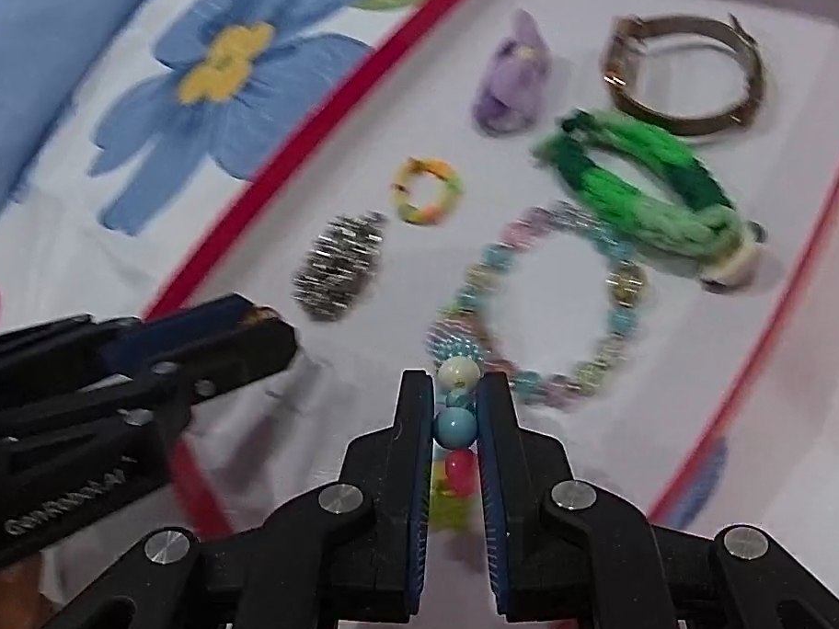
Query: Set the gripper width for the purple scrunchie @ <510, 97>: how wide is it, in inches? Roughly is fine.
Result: 1 inch.
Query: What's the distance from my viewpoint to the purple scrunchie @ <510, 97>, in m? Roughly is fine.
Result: 0.22 meters.
